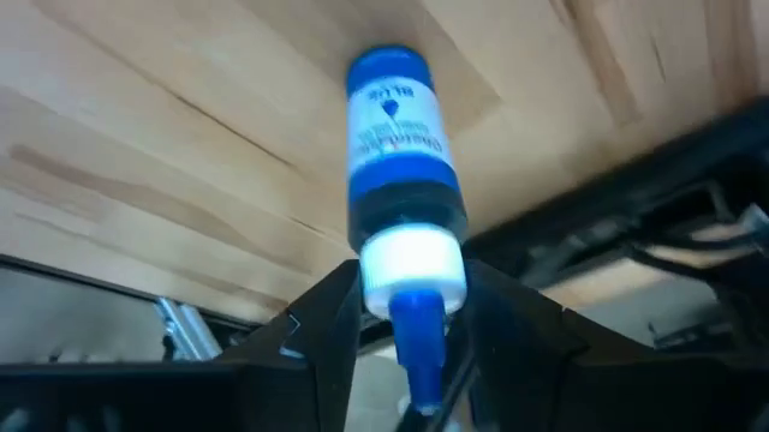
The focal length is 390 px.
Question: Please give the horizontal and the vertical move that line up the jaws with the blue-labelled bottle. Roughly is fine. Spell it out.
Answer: Left by zero centimetres; up by two centimetres.

